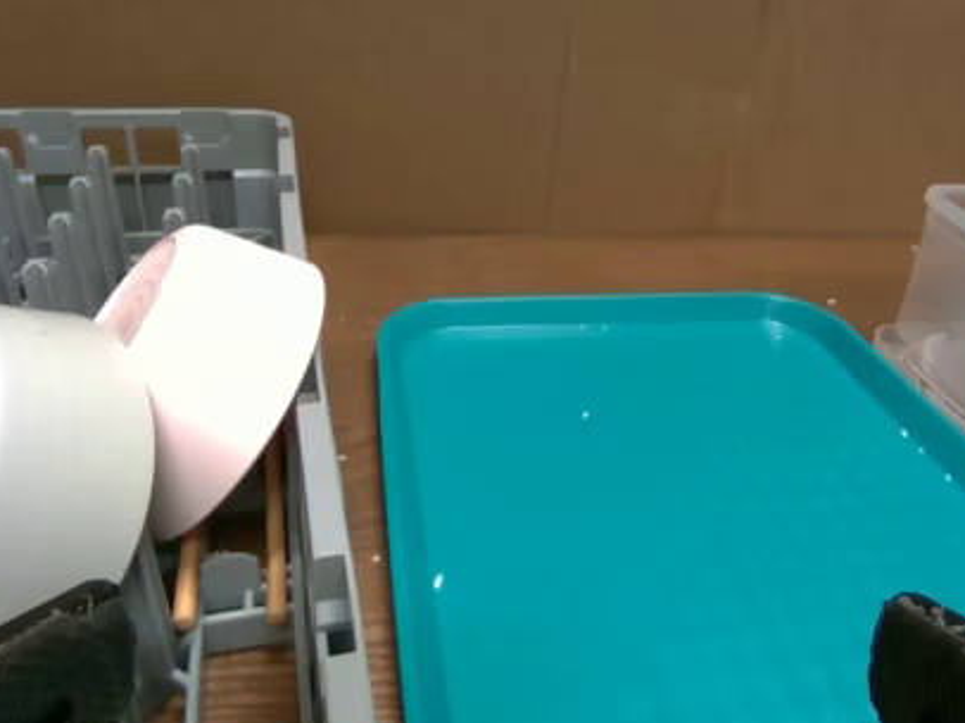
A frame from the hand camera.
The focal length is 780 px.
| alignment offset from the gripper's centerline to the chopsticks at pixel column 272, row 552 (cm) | left 8.6, down 11.9 |
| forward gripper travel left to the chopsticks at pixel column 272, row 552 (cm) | 15.1 |
